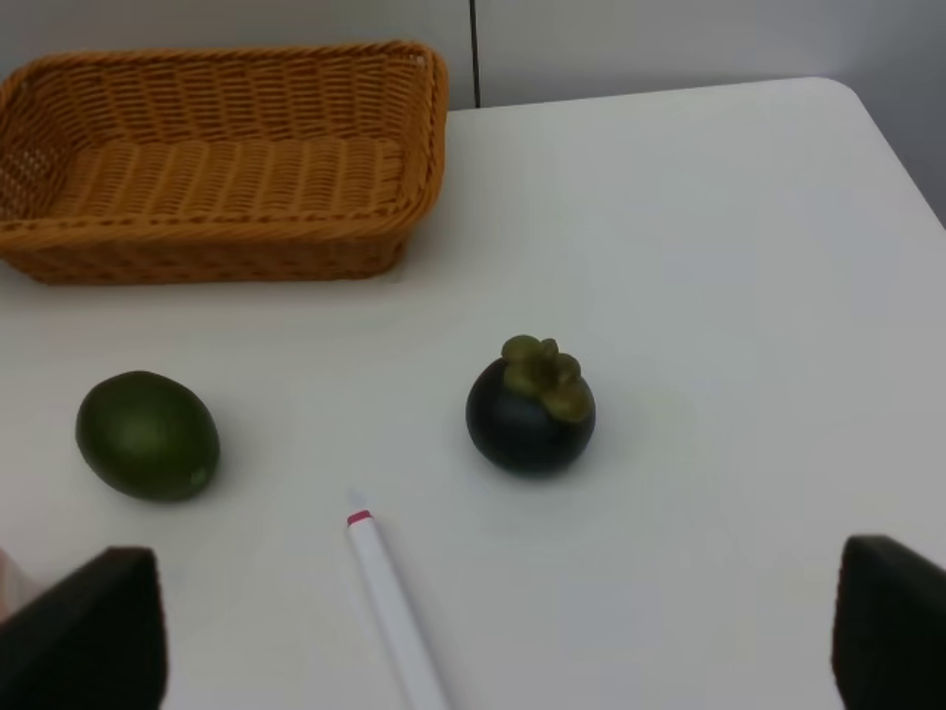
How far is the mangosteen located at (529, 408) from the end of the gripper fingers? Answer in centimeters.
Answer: 28.4 centimeters
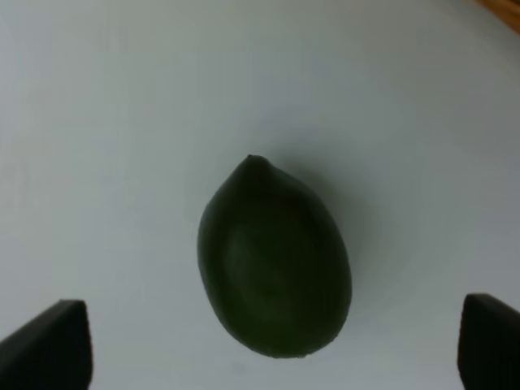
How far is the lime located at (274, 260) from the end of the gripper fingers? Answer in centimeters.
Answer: 5.3 centimeters
